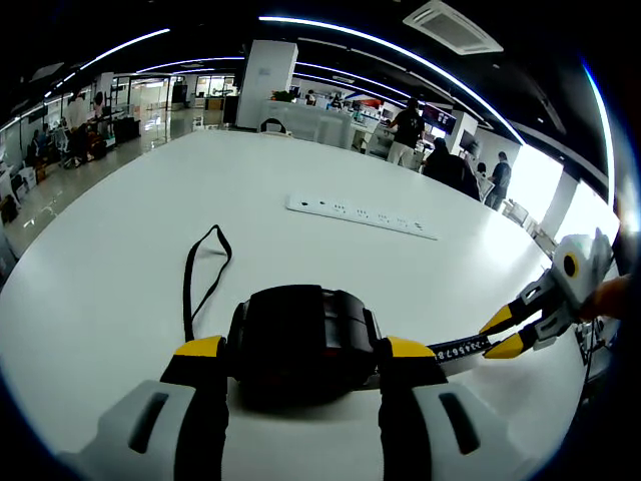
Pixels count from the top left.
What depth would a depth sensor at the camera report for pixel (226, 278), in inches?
around 7.5 in
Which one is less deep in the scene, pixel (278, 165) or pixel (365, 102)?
pixel (278, 165)
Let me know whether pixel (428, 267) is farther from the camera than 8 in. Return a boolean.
true
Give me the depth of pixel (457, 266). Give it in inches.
around 12.1 in
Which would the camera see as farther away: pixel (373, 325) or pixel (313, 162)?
pixel (313, 162)
